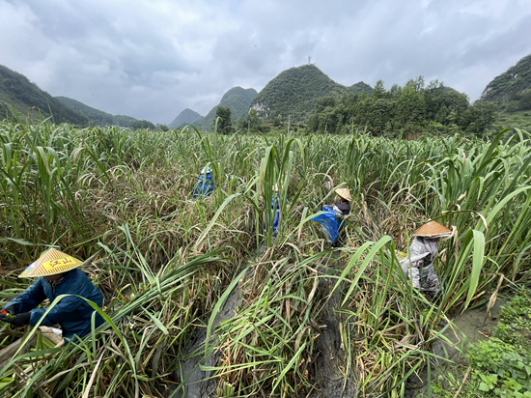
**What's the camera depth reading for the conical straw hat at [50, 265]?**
It's about 152 centimetres away.

